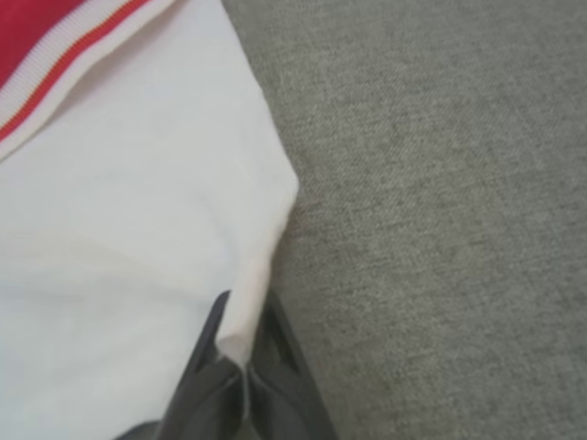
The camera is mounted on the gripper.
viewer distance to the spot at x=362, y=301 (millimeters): 90
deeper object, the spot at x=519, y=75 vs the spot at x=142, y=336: spot at x=519, y=75
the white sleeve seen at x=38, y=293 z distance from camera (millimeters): 92
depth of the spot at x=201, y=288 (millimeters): 92
